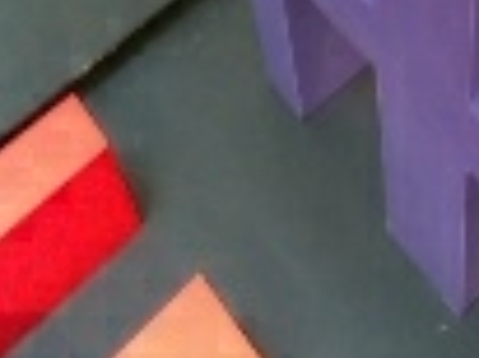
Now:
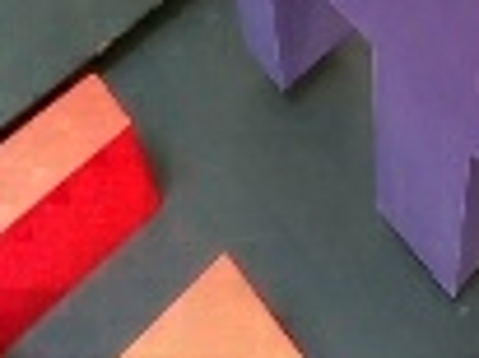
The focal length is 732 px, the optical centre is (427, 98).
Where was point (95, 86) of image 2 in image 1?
[75, 108]
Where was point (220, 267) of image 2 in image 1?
[193, 289]
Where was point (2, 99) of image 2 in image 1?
out of view
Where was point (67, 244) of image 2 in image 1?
[45, 266]
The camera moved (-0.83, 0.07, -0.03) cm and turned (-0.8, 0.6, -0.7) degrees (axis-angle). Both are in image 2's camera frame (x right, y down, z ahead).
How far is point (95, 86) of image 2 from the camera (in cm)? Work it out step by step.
Match in image 1: (75, 108)
Lens distortion: small
Corrected for the turn = (75, 108) rotated by (0.8, -0.6, 0.7) degrees = (65, 93)
Shift in x = 65 - 95 = -30 px
Pixels from centre = 65 - 427 = -362 px
Depth = (focal length * move right - pixels from centre * move ahead) / shift = (732 * (-0.83) - (-362) * (-0.03)) / (-30) = (-607.56 - 10.86) / (-30) = -618.42 / (-30) = 20.6 cm
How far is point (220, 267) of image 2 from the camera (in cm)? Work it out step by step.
Match in image 1: (193, 289)
Lens distortion: small, but non-square pixels can throw off triangulation
Estimated depth: about 17.2 cm
